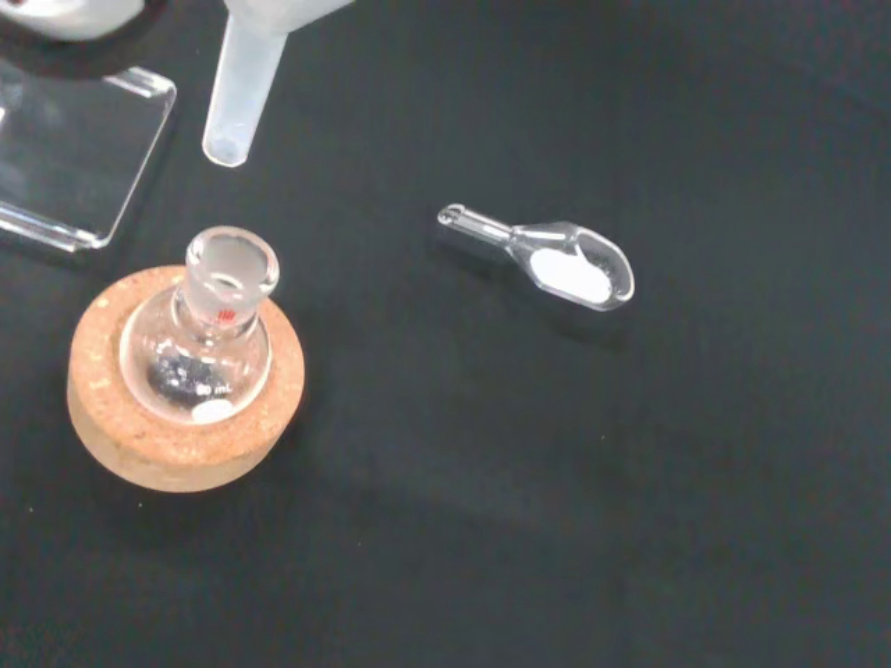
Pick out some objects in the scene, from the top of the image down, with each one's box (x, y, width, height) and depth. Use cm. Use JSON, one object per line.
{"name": "clear glass dish", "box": [0, 61, 177, 191], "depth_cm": 34.7}
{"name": "glass weighing funnel", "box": [437, 205, 198, 107], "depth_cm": 42.4}
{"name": "glass weighing funnel", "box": [120, 227, 158, 197], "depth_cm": 27.6}
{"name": "white powder", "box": [529, 249, 84, 54], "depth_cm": 42.6}

